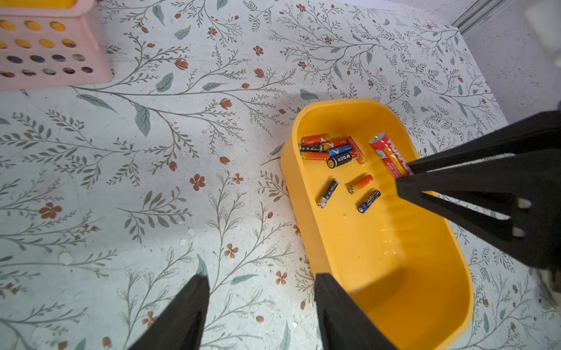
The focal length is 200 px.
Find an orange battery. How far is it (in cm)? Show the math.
Position in the image: (361, 158)
Endpoints: (347, 137), (364, 162)
Apparent size = sqrt((364 - 347)**2 + (162 - 137)**2) = 30 px
True size ~ 4.2 cm
Depth = focal length * true size / apparent size = 200 * 4.2 / 30 = 28.0 cm
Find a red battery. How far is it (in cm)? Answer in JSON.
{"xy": [398, 164], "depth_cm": 15.7}
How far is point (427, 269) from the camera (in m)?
0.241
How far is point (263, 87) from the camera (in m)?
0.281
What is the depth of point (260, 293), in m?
0.207
